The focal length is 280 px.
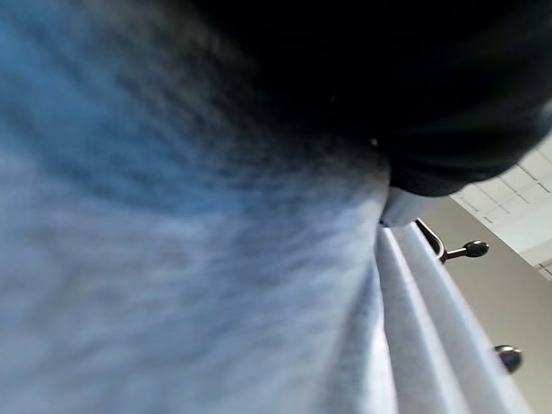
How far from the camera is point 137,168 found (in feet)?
0.202

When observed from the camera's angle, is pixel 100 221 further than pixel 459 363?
No

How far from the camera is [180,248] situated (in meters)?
0.063

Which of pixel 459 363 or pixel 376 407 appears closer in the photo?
pixel 376 407

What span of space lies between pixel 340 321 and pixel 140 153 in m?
0.061

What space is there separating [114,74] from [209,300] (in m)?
0.049

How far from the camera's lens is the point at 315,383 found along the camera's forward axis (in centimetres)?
6.1

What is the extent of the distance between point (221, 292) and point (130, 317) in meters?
0.019

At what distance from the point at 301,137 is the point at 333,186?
15 millimetres

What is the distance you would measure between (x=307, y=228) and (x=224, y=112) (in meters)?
0.034

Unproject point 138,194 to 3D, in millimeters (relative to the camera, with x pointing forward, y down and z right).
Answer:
(62, -3, -30)

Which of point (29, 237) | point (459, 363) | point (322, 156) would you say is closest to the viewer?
point (29, 237)

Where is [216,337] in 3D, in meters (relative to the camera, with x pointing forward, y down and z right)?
(0.060, 0.028, -0.013)

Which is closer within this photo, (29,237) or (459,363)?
(29,237)

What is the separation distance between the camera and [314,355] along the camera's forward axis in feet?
0.212

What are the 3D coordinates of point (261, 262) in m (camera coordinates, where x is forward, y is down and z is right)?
(0.069, 0.014, -0.004)

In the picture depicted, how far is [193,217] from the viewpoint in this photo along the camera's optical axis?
6.6 centimetres

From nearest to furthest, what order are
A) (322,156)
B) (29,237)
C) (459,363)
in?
(29,237), (322,156), (459,363)

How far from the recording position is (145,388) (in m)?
0.052

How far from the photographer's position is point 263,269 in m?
0.069

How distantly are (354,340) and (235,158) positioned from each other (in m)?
0.056

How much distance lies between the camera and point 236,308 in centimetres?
6.4

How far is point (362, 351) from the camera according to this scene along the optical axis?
0.231ft
